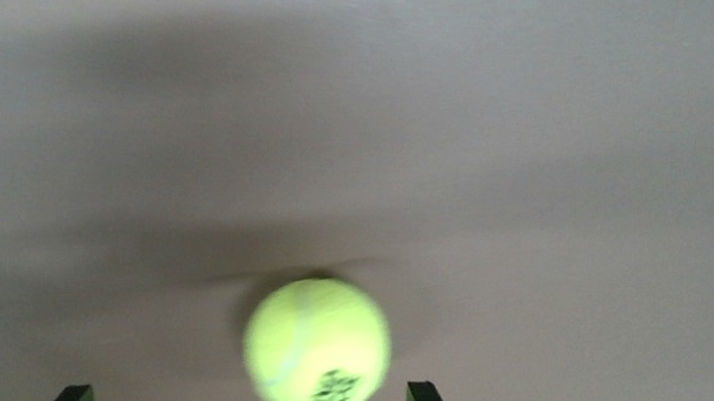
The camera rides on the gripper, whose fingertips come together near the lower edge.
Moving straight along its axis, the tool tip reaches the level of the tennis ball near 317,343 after 2.9 in.
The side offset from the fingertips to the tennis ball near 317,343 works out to 1.0 in to the right.
